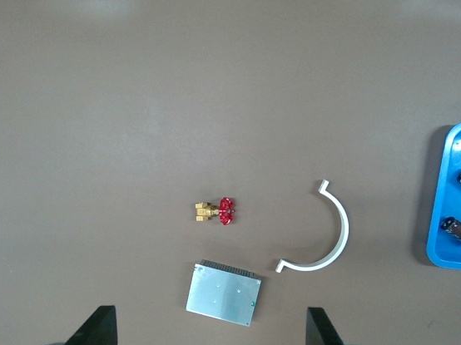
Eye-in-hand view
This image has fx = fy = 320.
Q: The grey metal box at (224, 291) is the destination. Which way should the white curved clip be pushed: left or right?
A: Left
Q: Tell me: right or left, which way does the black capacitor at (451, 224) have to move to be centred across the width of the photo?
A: Left
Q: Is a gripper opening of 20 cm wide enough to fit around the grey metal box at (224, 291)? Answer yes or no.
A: Yes
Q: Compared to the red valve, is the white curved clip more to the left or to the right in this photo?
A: Right
